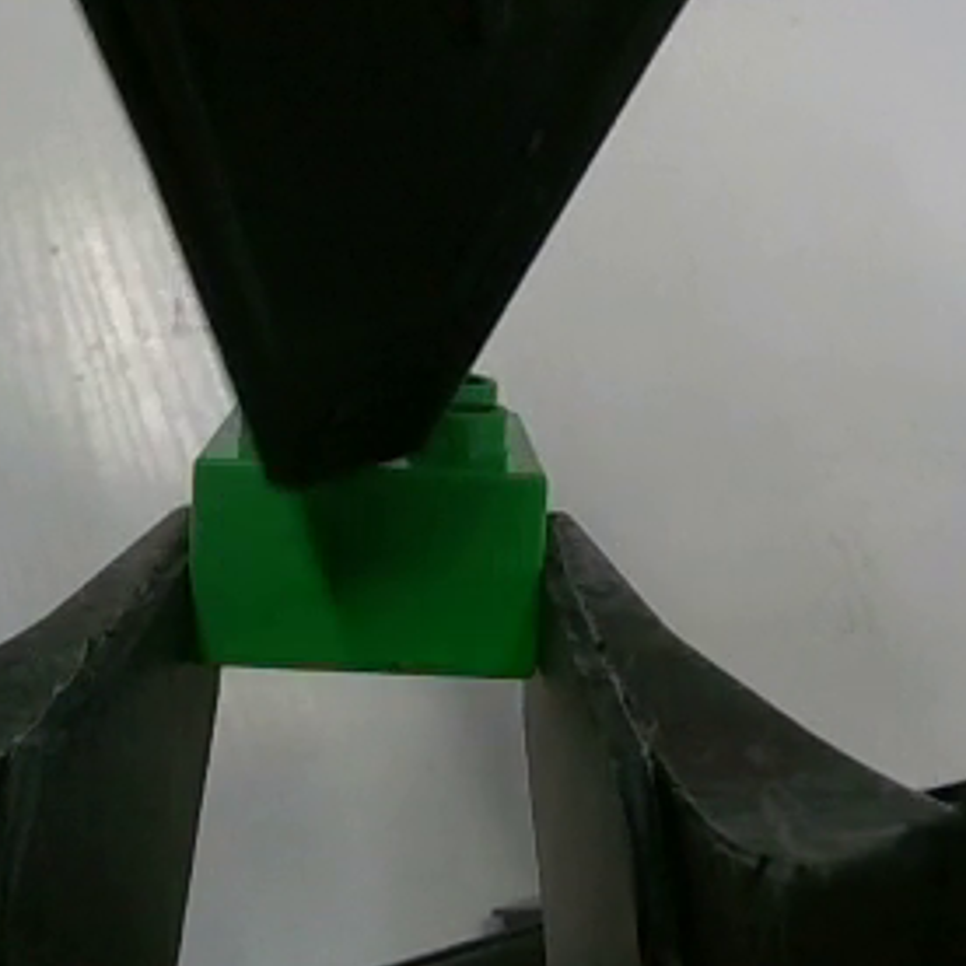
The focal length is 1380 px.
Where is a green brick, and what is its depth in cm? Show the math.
Position in the image: (404, 565)
Endpoints: (195, 517), (545, 530)
Size in pixels = √((545 − 195)² + (530 − 517)²) = 350 px
Physical size ≈ 3.1 cm
Depth = focal length × physical size / size in pixels = 1380 × 3.1 / 350 = 12.2 cm
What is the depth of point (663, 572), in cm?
33.6
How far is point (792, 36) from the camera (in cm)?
41.7
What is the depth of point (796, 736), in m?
0.09
